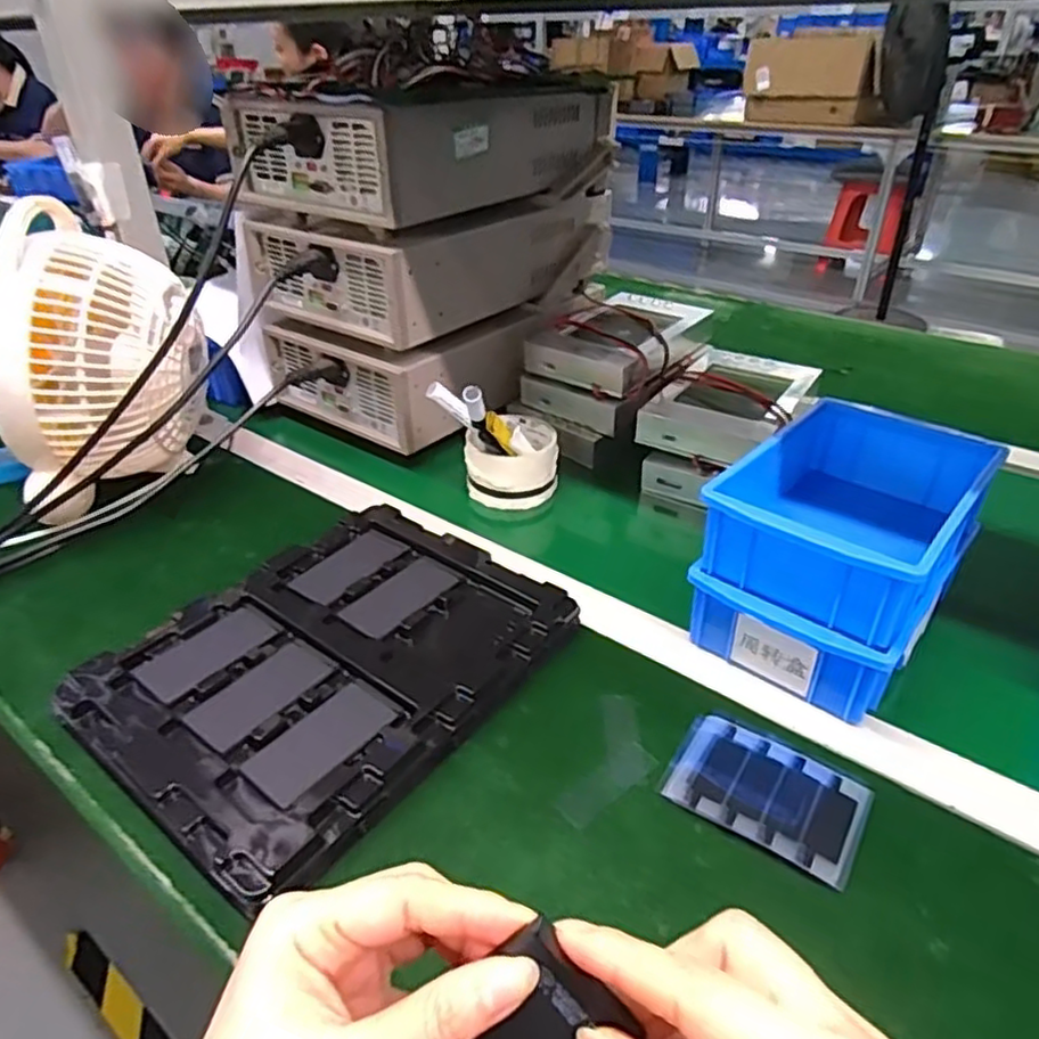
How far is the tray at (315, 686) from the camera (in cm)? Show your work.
Edge pixels: (162, 833), (469, 543)
Physical span ~ 28.1 cm
Span in the image = sqrt((469 - 162)**2 + (833 - 543)**2) = 422 px
Focal length ~ 730 px
Depth = focal length * physical span / span in the image = 730 * 28.1 / 422 = 48.6 cm
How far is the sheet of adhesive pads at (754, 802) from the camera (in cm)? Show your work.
Edge pixels: (679, 747), (859, 844)
Physical span ~ 11.6 cm
Span in the image = sqrt((859 - 679)**2 + (844 - 747)**2) = 204 px
Depth = focal length * physical span / span in the image = 730 * 11.6 / 204 = 41.5 cm
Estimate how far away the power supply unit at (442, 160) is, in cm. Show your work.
Edge pixels: (233, 144), (608, 137)
Physical span ~ 37.2 cm
Span in the image = sqrt((608 - 233)**2 + (144 - 137)**2) = 375 px
Depth = focal length * physical span / span in the image = 730 * 37.2 / 375 = 72.4 cm
